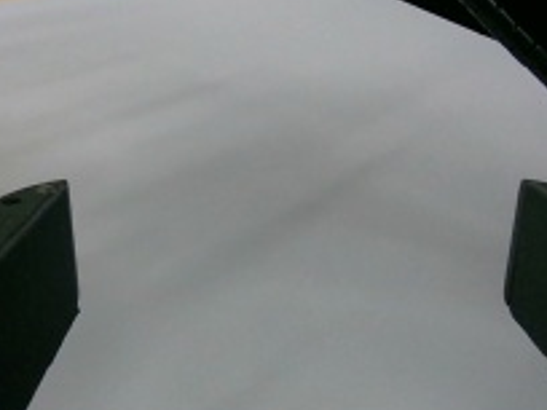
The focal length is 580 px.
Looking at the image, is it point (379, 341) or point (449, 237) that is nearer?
point (379, 341)

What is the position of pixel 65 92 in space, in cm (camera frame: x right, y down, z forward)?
(-13.1, -7.1, 35.7)

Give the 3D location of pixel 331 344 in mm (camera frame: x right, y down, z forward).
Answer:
(23, 57, 244)

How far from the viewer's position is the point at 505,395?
0.24 meters

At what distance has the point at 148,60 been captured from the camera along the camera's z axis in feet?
1.34

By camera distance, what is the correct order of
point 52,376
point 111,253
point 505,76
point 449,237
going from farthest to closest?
point 505,76
point 449,237
point 111,253
point 52,376

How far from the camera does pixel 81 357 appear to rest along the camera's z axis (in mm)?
217

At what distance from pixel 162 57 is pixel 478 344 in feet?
0.94

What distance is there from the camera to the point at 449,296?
0.28m

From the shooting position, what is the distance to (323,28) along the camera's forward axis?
508 millimetres

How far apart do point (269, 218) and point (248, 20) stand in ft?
0.85

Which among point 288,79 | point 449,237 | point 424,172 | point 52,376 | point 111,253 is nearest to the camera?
point 52,376

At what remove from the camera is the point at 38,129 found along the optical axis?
1.054ft

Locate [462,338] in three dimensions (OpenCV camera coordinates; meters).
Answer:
(0.081, 0.058, 0.259)

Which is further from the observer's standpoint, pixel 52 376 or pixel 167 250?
pixel 167 250

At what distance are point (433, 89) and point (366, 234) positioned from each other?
0.19m

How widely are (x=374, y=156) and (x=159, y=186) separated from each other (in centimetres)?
13.5

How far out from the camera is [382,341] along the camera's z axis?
250 millimetres

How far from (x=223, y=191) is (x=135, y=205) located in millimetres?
48

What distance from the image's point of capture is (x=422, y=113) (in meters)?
0.41

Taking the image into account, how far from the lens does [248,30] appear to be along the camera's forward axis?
48.0 cm

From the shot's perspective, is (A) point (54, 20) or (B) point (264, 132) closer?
(B) point (264, 132)

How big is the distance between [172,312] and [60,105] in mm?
170
